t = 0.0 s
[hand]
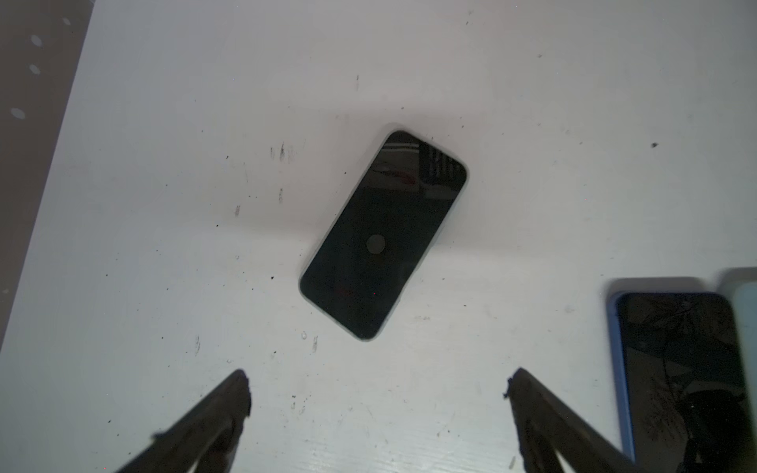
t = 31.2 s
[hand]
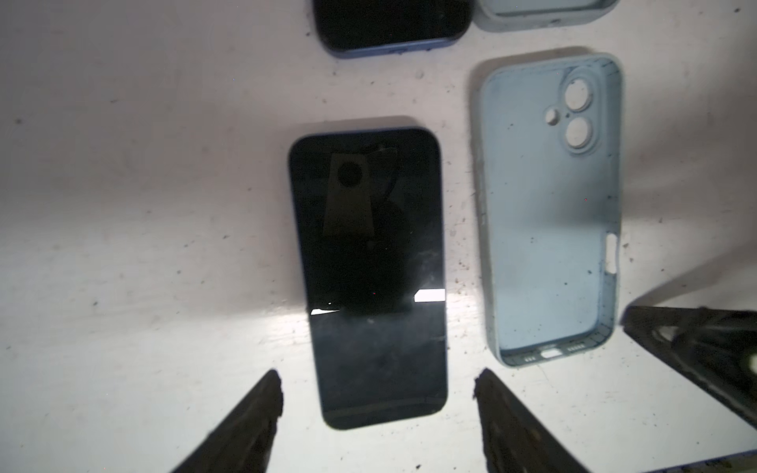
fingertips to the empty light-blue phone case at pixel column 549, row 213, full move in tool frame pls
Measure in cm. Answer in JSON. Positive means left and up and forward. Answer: {"left_cm": -9.7, "up_cm": 3.0, "forward_cm": 7.3}
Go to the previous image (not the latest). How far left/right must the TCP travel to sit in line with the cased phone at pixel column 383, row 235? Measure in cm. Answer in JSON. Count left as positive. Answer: {"left_cm": -0.7}
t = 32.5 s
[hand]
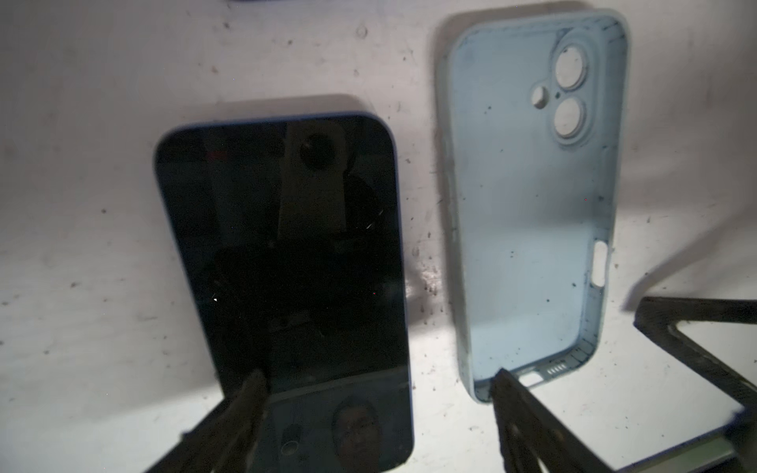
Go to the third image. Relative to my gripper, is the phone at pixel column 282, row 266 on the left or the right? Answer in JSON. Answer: {"value": "left"}
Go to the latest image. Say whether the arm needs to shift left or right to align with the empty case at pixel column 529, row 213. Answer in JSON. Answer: {"value": "right"}
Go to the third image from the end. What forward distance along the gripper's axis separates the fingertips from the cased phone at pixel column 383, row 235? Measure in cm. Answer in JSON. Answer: {"value_cm": 11.9}
